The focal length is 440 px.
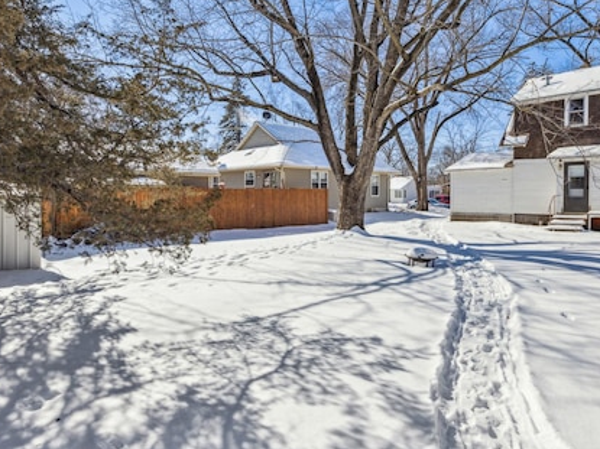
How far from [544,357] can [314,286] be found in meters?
3.30

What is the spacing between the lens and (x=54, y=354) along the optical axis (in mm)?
4015

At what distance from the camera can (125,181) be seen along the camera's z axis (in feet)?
13.4

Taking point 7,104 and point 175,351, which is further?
point 175,351

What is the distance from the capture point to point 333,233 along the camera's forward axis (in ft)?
43.1

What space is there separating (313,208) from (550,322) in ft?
44.2

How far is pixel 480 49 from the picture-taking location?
968 cm

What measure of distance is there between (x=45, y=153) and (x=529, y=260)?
8.74 metres

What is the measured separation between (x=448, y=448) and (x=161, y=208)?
3209 mm

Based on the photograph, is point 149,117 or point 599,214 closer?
point 149,117

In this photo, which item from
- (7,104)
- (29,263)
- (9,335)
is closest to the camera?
(7,104)

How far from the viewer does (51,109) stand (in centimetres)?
374

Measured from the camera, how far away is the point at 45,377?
3.55 meters

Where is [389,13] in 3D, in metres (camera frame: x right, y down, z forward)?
(2.34, -5.53, 11.19)

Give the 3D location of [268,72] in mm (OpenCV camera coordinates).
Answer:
(-883, -4221, 11957)

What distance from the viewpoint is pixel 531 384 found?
335 centimetres

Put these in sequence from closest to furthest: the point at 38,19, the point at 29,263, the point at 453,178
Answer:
1. the point at 38,19
2. the point at 29,263
3. the point at 453,178

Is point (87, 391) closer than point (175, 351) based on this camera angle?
Yes

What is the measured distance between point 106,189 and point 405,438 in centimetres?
320

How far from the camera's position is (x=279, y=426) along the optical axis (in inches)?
111

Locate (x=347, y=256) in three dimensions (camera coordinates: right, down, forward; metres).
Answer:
(0.99, 0.65, 9.06)

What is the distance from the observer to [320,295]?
19.8 feet

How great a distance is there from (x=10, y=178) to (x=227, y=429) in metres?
2.60
